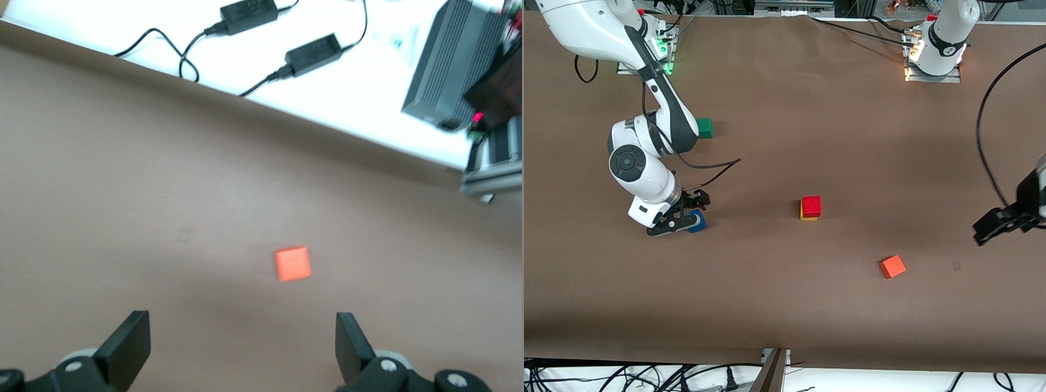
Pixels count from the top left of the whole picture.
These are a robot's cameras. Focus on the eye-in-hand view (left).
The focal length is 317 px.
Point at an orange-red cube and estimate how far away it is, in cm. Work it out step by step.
Pixel: (292, 264)
Edge pixels: (275, 266), (311, 260)
Apparent span = sqrt((311 - 275)**2 + (266 - 260)**2) = 36 px
True span ~ 6.3 cm
Distance from the camera = focal length * true span / apparent span = 317 * 6.3 / 36 = 55.5 cm
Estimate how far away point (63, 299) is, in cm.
55.2
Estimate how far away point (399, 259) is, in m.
0.605
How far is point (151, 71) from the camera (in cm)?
59.9
